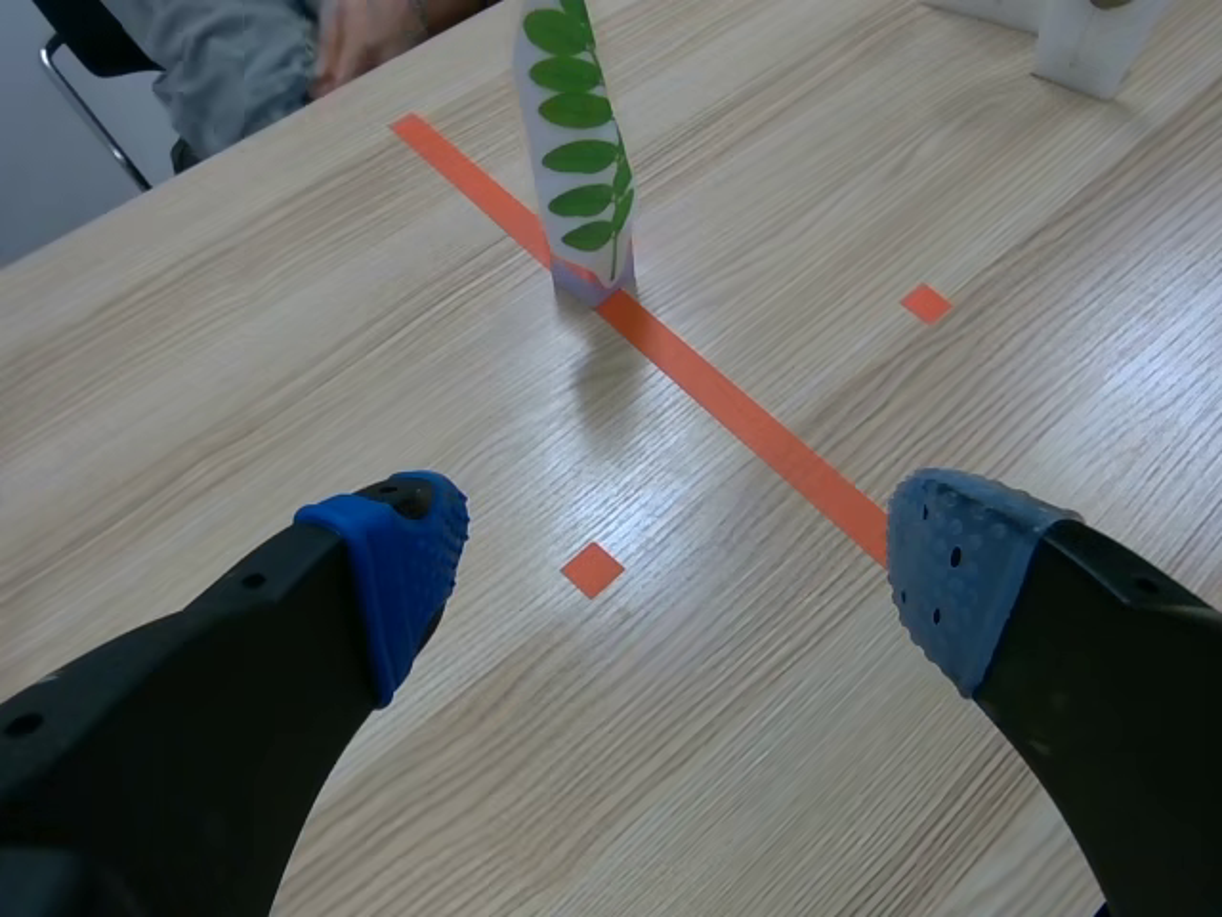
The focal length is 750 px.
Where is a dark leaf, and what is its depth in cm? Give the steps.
Location: (587, 237)
Opposite edges: (571, 247), (612, 226)
Size in the image = sqrt((612 - 571)^2 + (247 - 226)^2) = 46 px
Physical size ≈ 2.2 cm
Depth = focal length * physical size / size in the image = 750 * 2.2 / 46 = 35.9 cm
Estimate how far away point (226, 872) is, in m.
0.08
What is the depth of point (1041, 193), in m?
0.41
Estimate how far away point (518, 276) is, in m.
0.41
